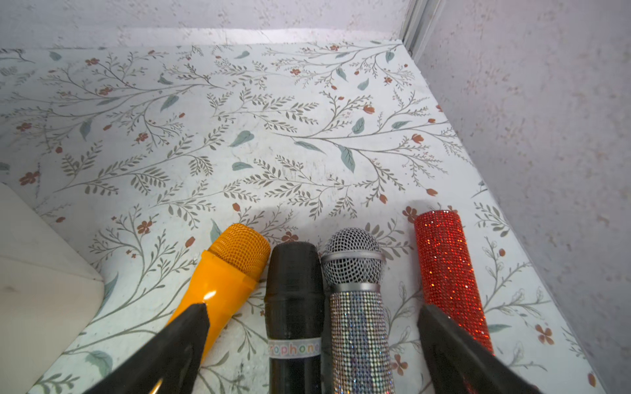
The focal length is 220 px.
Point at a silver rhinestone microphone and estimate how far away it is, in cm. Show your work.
Position in the image: (353, 259)
Edges: (330, 313), (383, 310)
Span in pixels = √((383 − 330)² + (313 − 310)²) = 53 px
Physical span ≈ 3.8 cm
Distance = focal length × physical span ÷ span in pixels = 220 × 3.8 ÷ 53 = 15.8 cm
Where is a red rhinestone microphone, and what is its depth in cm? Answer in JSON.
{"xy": [450, 288], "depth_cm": 16.8}
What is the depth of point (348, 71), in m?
0.345
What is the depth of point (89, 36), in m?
0.357
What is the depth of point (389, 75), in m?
0.346
